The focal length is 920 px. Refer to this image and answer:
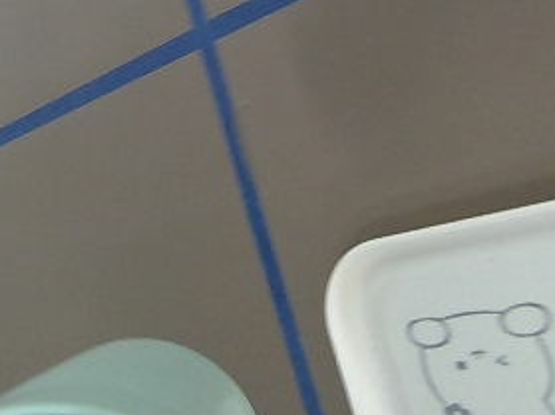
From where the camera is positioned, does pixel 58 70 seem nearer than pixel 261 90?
No

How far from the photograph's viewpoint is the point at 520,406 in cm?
36.1

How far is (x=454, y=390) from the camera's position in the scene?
37.8cm

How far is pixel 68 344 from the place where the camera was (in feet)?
1.75

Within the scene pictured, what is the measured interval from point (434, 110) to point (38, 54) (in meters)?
0.24

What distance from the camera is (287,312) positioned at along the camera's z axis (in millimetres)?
427

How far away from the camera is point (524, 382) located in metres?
0.36

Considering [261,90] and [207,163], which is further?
[207,163]

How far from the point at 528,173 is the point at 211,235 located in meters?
0.16

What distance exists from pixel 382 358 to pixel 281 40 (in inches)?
5.54

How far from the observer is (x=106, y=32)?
0.46 metres

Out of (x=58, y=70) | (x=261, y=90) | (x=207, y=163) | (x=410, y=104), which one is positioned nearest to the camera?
(x=410, y=104)

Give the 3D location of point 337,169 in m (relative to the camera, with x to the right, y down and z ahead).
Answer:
(0.025, -0.016, 0.393)

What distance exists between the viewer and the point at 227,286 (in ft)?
1.47

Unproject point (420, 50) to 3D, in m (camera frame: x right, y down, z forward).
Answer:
(0.055, -0.061, 0.355)

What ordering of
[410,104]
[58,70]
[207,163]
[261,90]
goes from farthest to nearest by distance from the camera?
[58,70], [207,163], [261,90], [410,104]

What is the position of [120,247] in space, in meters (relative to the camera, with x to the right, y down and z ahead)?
(-0.084, 0.021, 0.490)

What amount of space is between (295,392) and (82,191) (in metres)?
0.16

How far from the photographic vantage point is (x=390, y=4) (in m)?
0.36

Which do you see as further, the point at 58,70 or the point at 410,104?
the point at 58,70

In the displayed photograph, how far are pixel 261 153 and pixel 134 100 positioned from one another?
84 millimetres

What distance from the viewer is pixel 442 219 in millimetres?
368

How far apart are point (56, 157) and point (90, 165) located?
0.03 m
